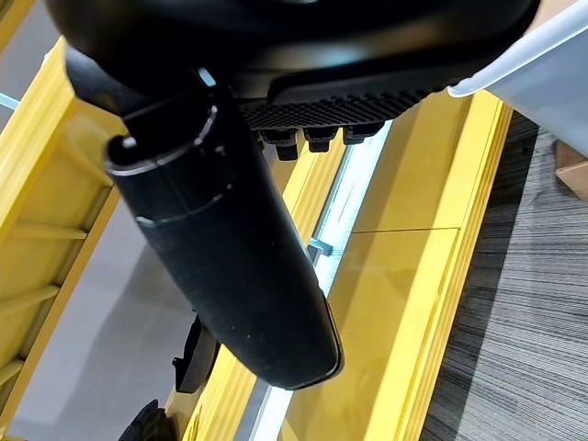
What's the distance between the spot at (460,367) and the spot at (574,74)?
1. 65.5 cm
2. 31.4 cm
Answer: 1
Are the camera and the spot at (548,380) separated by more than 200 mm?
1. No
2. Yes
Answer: 2
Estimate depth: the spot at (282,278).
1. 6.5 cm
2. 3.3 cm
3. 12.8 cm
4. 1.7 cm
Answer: 1
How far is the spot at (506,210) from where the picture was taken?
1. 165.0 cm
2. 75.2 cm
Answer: 2
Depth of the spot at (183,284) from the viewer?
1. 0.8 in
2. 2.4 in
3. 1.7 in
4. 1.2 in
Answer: 2
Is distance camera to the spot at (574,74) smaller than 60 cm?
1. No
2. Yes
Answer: 2
